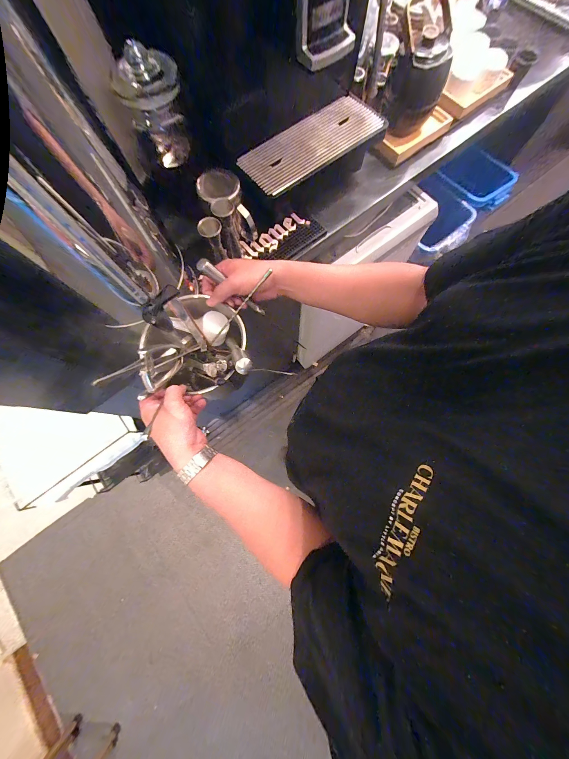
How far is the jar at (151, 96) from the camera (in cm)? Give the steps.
Opposite edges: (129, 38), (152, 168)
True size ≈ 24.6 cm
Apparent size = √((152 - 129)² + (168 - 38)²) = 132 px
Focal length ≈ 250 px
Distance from the camera = focal length × true size / apparent size = 250 × 24.6 / 132 = 46.6 cm
